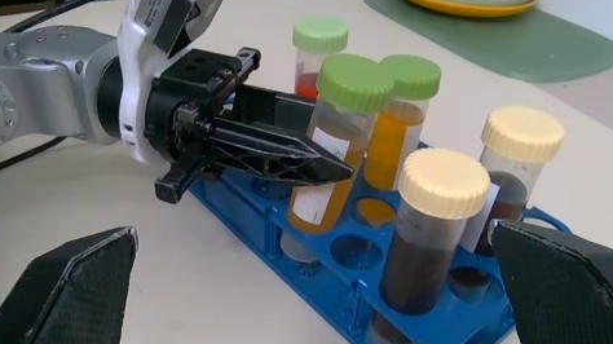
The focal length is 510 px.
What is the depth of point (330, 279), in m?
0.31
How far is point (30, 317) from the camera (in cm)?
6.4
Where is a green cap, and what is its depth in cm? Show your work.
Position in the image: (318, 34)
Edges: (292, 34), (348, 34)
Size in the image = 348 - 292 = 56 px
Physical size ~ 3.3 cm
Distance from the camera = focal length * physical size / size in the image = 510 * 3.3 / 56 = 30.1 cm
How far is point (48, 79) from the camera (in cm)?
26.2
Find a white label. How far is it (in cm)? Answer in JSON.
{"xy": [313, 199], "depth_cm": 26.6}
